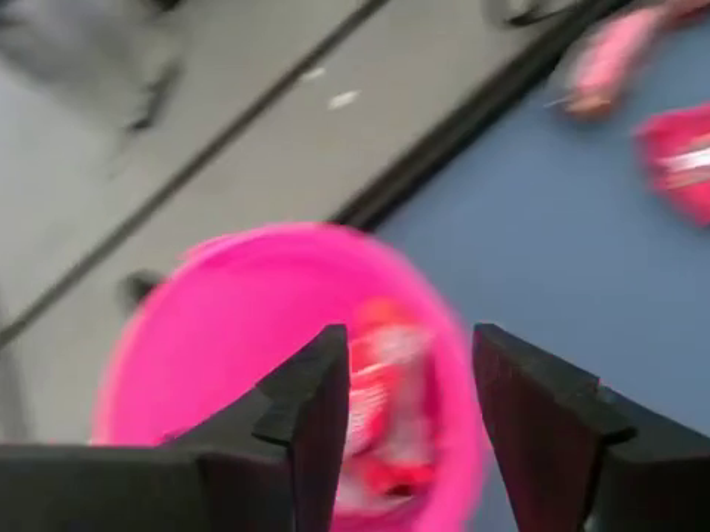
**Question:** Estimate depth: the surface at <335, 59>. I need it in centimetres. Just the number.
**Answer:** 154.1

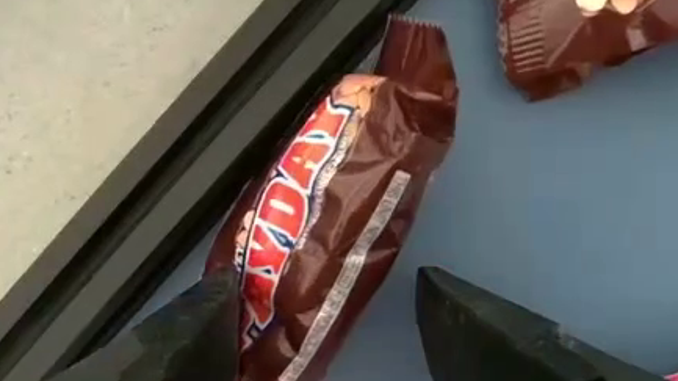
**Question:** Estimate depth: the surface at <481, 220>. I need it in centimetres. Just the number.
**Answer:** 11.1

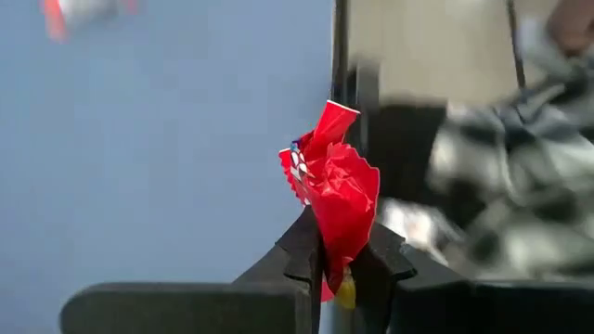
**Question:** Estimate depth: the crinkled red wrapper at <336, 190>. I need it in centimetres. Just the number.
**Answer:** 7.9

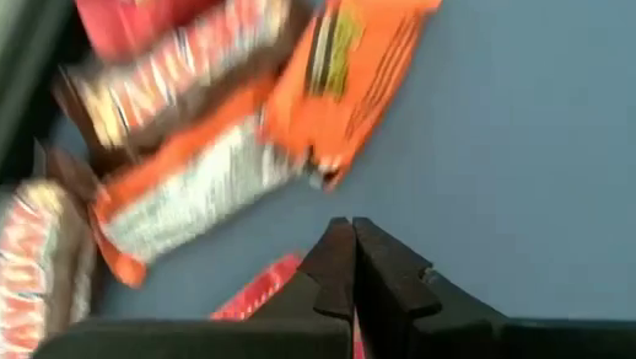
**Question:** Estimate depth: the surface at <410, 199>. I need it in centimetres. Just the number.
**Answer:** 13.3

